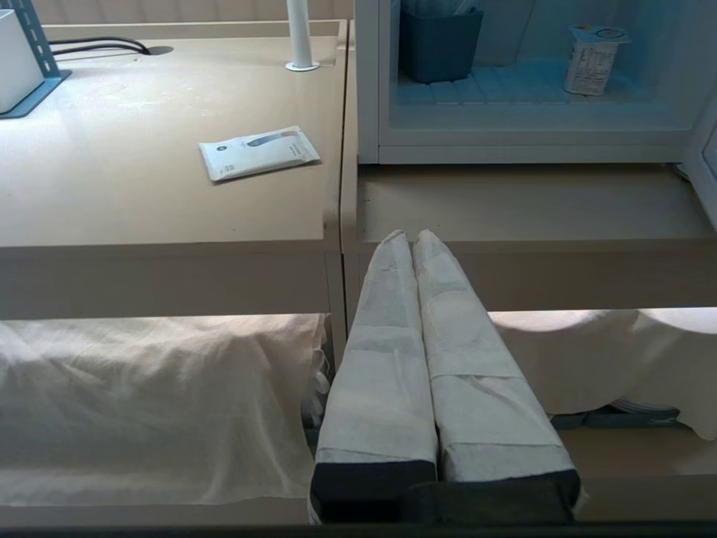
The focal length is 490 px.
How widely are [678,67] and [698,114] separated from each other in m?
0.062

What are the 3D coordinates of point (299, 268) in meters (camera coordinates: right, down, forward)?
(-0.057, 0.000, 0.471)

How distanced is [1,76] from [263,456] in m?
0.650

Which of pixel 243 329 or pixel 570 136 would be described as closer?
pixel 570 136

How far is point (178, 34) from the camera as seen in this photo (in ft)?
3.139

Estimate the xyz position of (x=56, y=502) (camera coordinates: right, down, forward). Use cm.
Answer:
(-47.5, 36.8, 77.3)

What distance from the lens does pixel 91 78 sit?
2.614ft

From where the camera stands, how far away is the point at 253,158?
0.558 metres

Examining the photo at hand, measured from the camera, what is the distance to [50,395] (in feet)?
2.515

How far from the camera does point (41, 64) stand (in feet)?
2.507

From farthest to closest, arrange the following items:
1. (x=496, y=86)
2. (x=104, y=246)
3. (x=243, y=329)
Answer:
(x=243, y=329)
(x=496, y=86)
(x=104, y=246)

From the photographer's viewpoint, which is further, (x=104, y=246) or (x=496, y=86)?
(x=496, y=86)

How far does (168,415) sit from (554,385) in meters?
0.601

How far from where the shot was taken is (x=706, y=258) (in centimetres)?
46.2

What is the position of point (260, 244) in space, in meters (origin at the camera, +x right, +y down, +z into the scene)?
(-0.090, -0.022, 0.451)

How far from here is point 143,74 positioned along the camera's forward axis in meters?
0.813

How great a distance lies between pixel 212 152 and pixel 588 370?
62.2cm

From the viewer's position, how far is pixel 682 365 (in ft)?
2.338

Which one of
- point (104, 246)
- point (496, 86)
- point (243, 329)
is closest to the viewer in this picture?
point (104, 246)

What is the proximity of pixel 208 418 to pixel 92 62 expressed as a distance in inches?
25.30

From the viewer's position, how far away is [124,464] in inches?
31.06

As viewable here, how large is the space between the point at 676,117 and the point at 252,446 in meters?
0.709

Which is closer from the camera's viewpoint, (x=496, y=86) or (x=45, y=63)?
(x=496, y=86)
